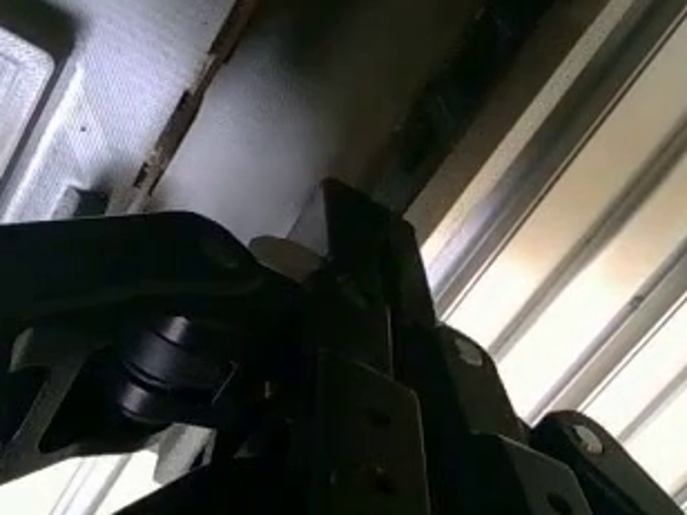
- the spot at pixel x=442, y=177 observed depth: 16 cm.
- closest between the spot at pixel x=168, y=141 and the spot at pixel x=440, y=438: The spot at pixel x=440, y=438.
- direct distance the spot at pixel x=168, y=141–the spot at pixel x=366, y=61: 4 cm.
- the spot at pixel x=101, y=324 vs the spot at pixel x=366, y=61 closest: The spot at pixel x=101, y=324.
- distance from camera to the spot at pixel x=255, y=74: 15 cm.
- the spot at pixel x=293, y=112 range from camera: 15 cm.
